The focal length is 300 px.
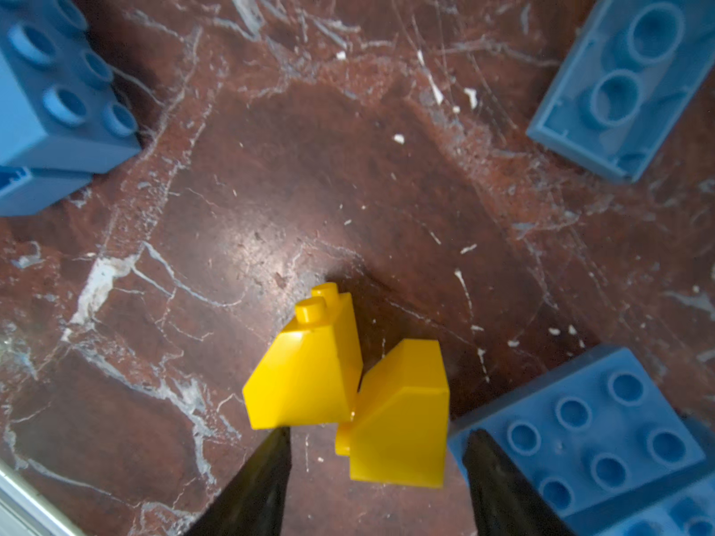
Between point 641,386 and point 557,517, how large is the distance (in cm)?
5.7

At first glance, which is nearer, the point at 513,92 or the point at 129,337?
the point at 513,92

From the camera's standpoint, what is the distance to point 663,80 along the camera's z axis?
0.08 m

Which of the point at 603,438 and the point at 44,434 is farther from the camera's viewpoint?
the point at 44,434

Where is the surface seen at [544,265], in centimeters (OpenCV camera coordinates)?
(6.5, -0.1, 10.2)

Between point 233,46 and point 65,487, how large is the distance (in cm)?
21.1

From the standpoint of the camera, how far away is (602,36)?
0.08 meters

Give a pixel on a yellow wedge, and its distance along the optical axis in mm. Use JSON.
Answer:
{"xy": [403, 418], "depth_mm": 86}

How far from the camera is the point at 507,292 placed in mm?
106

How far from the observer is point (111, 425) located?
0.15 meters

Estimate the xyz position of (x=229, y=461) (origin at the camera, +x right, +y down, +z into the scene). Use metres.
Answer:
(-0.058, 0.083, 0.141)

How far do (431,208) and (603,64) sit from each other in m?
0.06

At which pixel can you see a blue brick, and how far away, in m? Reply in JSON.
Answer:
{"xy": [597, 441], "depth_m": 0.092}

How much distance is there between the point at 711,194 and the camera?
8.9 centimetres

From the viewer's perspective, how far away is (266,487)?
0.244ft

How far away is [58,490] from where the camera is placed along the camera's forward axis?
16.2cm

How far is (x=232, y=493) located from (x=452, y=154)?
10.6cm

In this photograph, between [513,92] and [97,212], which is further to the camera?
[97,212]

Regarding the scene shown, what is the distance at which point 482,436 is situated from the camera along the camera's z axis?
8.2 centimetres
